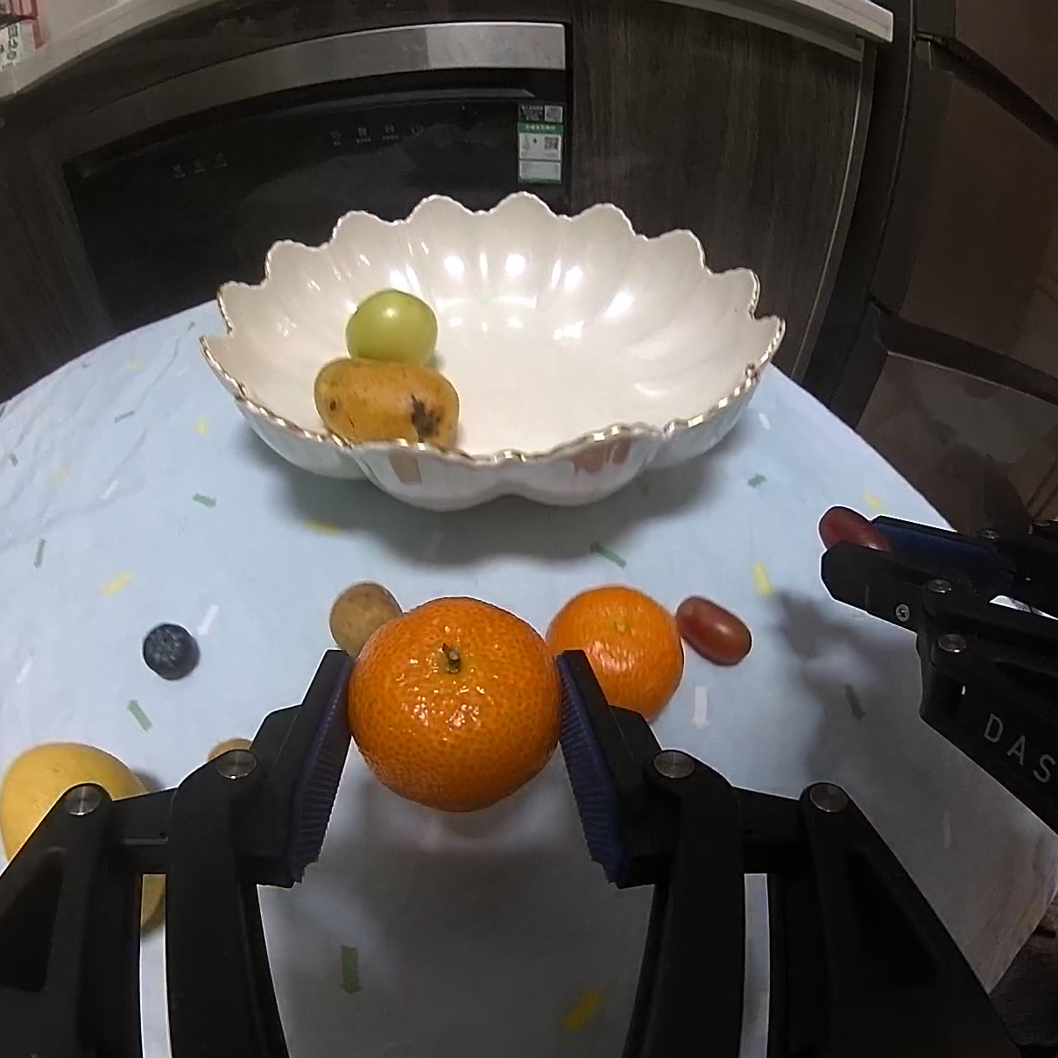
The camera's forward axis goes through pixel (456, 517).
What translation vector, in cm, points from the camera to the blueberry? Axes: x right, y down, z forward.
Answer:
(-10.3, 4.6, 17.5)
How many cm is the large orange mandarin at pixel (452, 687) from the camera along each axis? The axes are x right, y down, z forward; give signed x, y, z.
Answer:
(0.0, 2.9, 9.6)
